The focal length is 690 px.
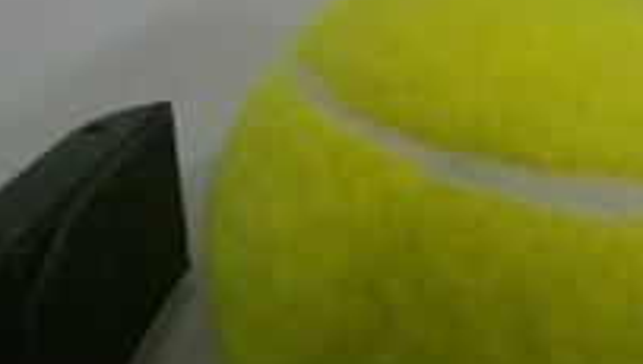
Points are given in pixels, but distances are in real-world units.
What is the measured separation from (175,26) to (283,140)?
6.7cm

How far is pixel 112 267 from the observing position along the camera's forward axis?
8.0cm

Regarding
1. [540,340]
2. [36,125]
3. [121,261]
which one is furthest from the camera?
[36,125]

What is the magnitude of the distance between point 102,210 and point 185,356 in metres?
0.038

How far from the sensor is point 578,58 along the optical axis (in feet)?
0.172

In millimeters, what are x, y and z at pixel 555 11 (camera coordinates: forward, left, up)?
(56, -20, 15)

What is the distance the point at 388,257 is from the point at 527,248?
0.42 inches

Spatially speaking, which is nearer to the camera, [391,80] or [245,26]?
[391,80]

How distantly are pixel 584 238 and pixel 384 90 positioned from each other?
20mm

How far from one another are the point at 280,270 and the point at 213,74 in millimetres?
68

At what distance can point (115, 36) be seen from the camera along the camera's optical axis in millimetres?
120

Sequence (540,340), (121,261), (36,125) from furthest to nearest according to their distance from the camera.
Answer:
(36,125), (121,261), (540,340)

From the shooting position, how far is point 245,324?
64 mm

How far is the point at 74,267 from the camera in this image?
7.3cm

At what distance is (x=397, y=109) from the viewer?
0.056 m

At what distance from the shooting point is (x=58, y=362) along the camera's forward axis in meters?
0.072

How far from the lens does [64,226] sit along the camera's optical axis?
7.2 centimetres

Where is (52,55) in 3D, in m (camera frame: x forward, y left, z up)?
(0.119, 0.044, 0.021)

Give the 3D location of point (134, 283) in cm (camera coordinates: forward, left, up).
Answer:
(8.5, 2.1, -1.2)

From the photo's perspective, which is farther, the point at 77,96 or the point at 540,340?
the point at 77,96

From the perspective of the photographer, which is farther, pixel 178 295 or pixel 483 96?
pixel 178 295

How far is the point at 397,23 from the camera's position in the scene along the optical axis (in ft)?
0.195
